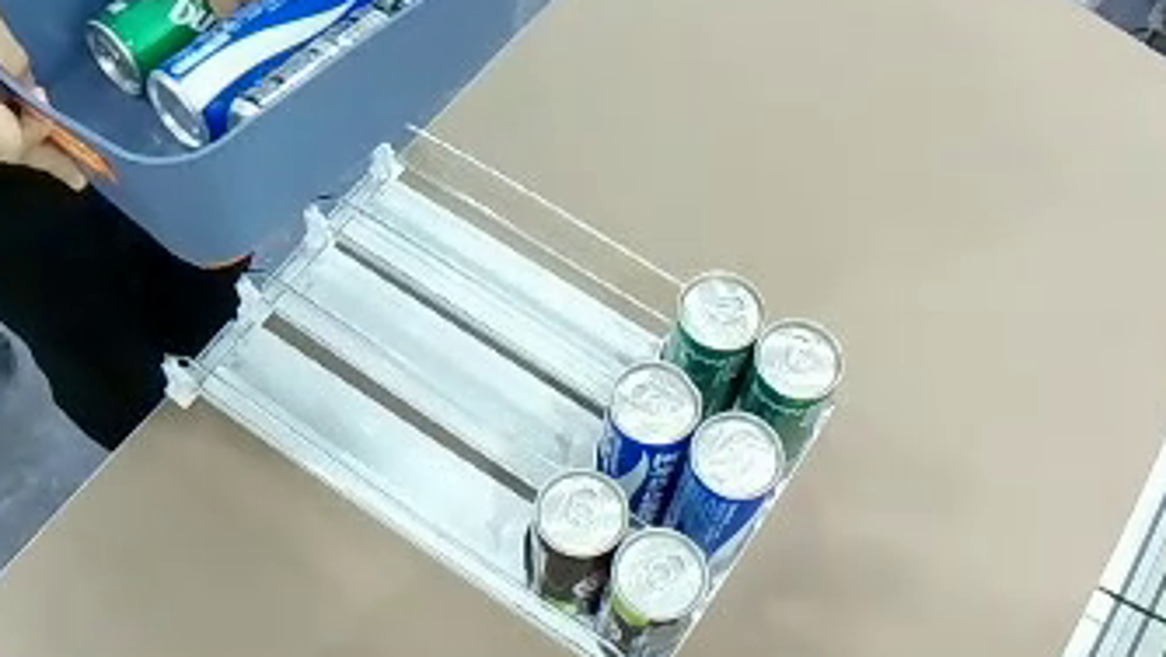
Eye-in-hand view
### Looking at this image, is the dark can at 581,518 placed to the right or the left of the blue can at 193,92?
right

### In this gripper camera view, is the dark can at 581,518 narrow enough to fit between fingers that open to 4 inches? True or false?
True

### To put the dark can at 581,518 at the blue can at 193,92, which way in the frame must it move? Answer with up or down.
up

